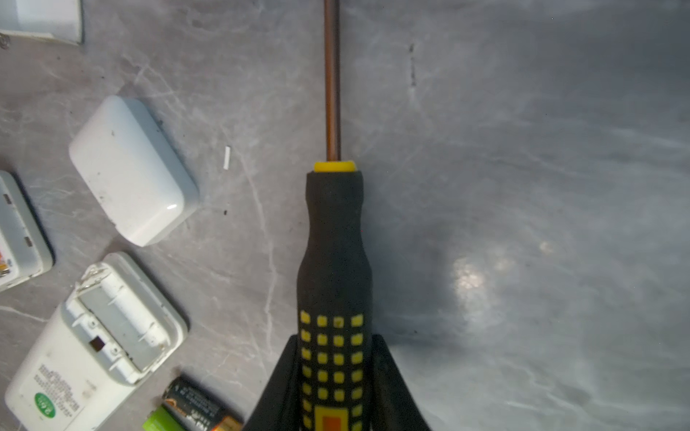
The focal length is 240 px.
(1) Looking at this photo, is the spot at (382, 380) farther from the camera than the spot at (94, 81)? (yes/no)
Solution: no
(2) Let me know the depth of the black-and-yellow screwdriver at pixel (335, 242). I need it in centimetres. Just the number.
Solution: 7.4
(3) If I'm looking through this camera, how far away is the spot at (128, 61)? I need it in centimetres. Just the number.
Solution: 9.9
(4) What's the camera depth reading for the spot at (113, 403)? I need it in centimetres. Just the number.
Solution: 11.8
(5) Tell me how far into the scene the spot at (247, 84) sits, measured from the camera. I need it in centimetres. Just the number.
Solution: 9.1
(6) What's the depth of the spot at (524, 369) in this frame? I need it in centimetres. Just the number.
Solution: 9.5
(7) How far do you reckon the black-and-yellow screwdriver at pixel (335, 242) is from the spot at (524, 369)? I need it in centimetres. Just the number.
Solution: 8.6
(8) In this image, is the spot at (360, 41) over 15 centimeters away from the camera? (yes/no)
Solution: no
